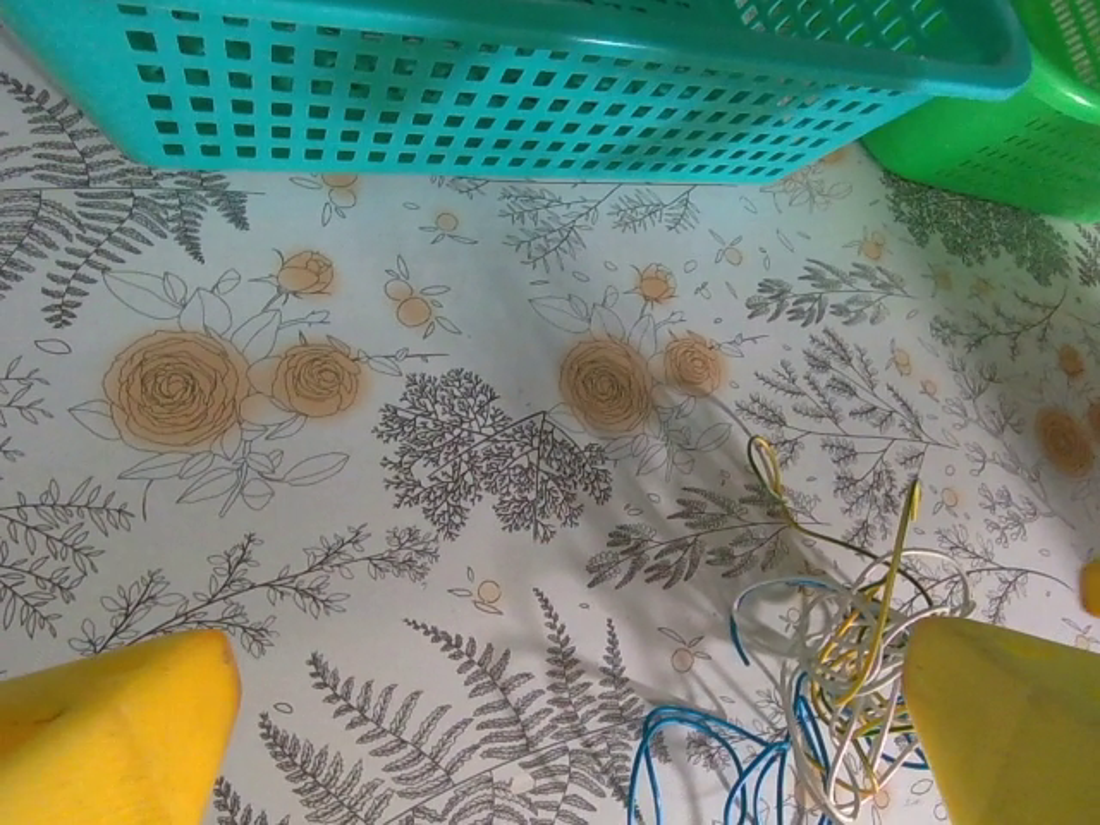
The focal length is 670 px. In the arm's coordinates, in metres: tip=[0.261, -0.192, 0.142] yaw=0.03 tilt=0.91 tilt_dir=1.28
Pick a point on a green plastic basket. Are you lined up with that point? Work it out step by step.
Green plastic basket: pixel (1025, 150)
Where the gripper would land, going straight down: (416, 679)
Error right in the picture ≈ 0.270 m
Error up in the picture ≈ 0.237 m
Picture right, in the arm's axes = (cos(yaw), sin(yaw)) = (cos(0.03), sin(0.03)) = (1.000, 0.030)
Picture up, in the arm's axes = (-sin(yaw), cos(yaw)) = (-0.030, 1.000)
Move = error right × picture right + error up × picture up = 0.270 × (1.000, 0.030) + 0.237 × (-0.030, 1.000) = (0.263, 0.245) m
Goal = tip + move = (0.261, -0.192) + (0.263, 0.245) = (0.524, 0.053) m
Distance to move = √(0.263² + 0.245²) = 0.359 m
Lined up (within 0.02 m)? 0.359 ≥ 0.02, so no
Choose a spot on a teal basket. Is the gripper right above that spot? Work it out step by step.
Teal basket: pixel (674, 90)
Where the gripper would land, going straight down: (416, 679)
Error right in the picture ≈ 0.058 m
Error up in the picture ≈ 0.177 m
Picture right, in the arm's axes = (cos(yaw), sin(yaw)) = (cos(0.03), sin(0.03)) = (1.000, 0.030)
Picture up, in the arm's axes = (-sin(yaw), cos(yaw)) = (-0.030, 1.000)
Move = error right × picture right + error up × picture up = 0.058 × (1.000, 0.030) + 0.177 × (-0.030, 1.000) = (0.053, 0.179) m
Goal = tip + move = (0.261, -0.192) + (0.053, 0.179) = (0.314, -0.013) m
Distance to move = √(0.053² + 0.179²) = 0.187 m
Lined up (within 0.02 m)? 0.187 ≥ 0.02, so no
